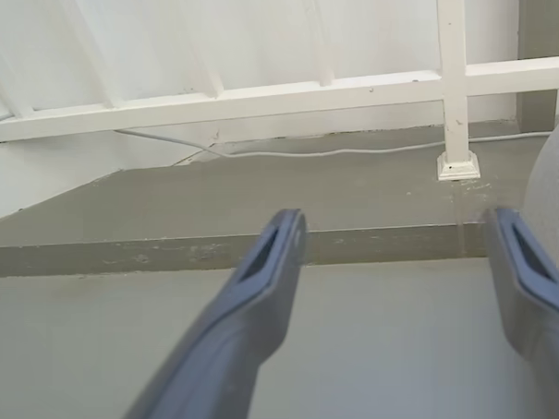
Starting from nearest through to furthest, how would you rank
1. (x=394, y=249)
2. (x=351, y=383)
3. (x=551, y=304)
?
(x=551, y=304)
(x=351, y=383)
(x=394, y=249)

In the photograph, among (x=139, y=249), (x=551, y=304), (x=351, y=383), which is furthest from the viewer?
(x=139, y=249)

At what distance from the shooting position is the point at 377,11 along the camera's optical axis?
0.832 m

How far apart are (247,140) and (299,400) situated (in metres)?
0.634

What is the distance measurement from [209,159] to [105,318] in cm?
37.3

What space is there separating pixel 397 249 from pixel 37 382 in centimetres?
56.3

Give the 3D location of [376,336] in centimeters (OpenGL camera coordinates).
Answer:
(13.3, -17.6, -62.3)

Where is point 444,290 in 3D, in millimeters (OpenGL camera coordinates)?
(242, -122, -646)

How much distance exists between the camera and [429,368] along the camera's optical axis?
55.9 centimetres

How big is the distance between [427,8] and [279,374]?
2.230ft

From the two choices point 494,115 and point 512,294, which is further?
point 494,115

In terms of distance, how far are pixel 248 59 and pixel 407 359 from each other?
2.251 feet

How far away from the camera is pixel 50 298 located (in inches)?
35.49

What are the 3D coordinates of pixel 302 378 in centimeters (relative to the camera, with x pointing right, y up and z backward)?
(3.1, -22.1, -61.0)

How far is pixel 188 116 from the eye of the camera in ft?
2.656

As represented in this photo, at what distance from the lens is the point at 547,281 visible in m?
0.077

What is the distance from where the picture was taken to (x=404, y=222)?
68.4 centimetres

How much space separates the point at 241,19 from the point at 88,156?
0.434 m

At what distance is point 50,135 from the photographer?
2.983 ft

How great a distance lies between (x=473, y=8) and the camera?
2.562ft

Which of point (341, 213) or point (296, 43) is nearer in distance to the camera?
point (341, 213)

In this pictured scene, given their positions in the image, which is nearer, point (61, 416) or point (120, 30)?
point (61, 416)

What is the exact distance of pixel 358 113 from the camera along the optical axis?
0.973 m
